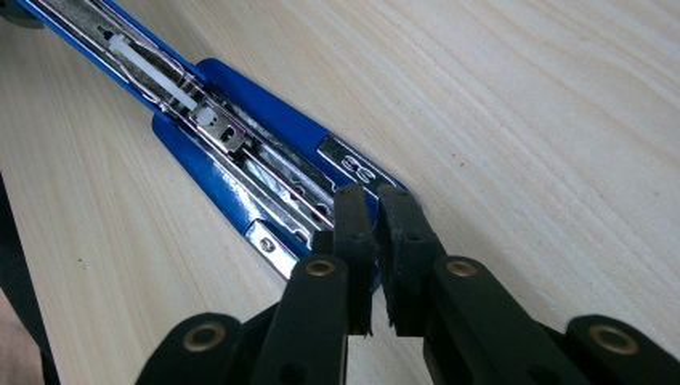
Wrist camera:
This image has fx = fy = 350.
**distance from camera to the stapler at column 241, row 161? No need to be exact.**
around 0.14 m

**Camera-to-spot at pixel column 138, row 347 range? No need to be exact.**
around 0.15 m

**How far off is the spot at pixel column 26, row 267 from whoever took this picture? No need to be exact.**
around 0.19 m

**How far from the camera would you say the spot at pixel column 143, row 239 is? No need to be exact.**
around 0.17 m

